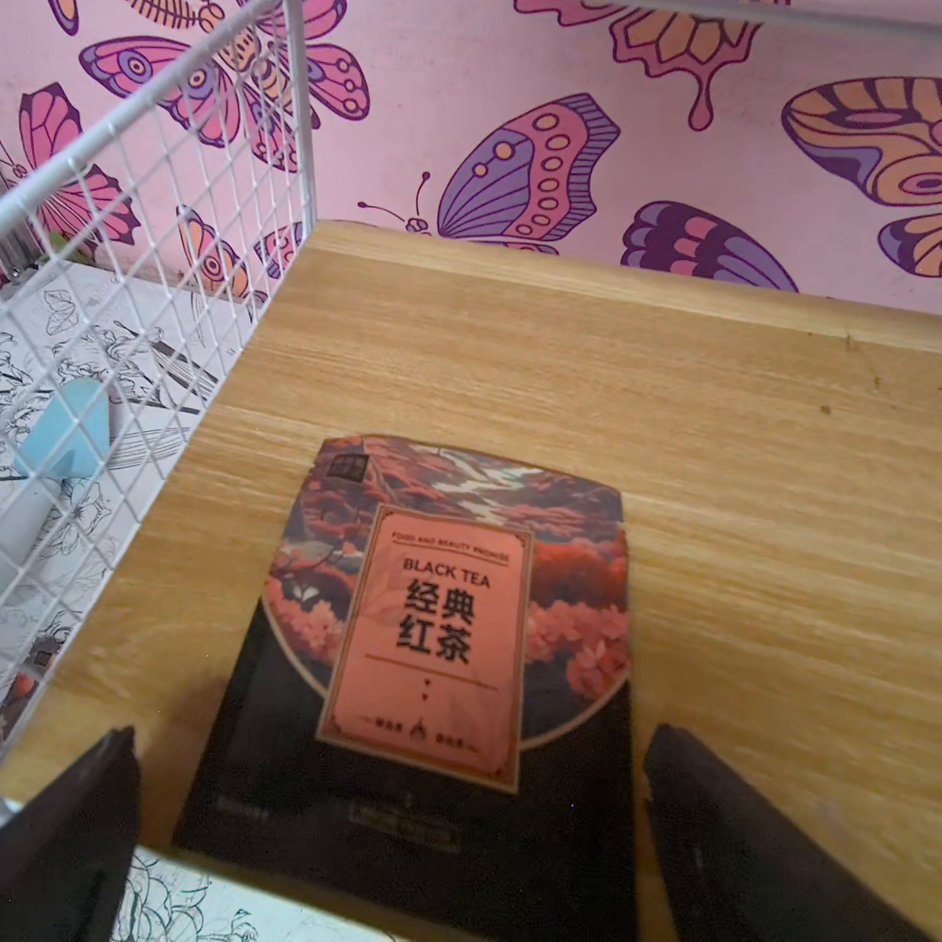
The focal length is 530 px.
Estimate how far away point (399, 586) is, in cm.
11.6
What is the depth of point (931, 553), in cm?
12.8
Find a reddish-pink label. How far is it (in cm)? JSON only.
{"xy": [425, 691], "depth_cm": 10.3}
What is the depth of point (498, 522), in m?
0.127
